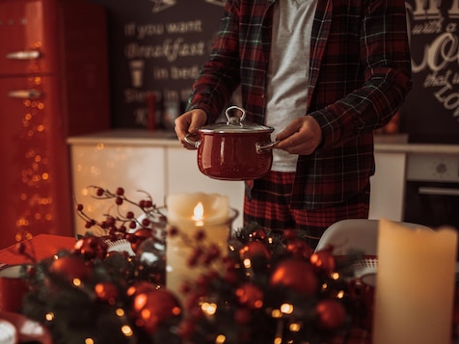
| the red enamel pot depth (m) | 2.19 |
| the pot lid z distance from camera (m) | 2.21 |
| true distance the red enamel pot at pixel (233, 148) to the pot lid at pixel (235, 124) (m) | 0.07 |
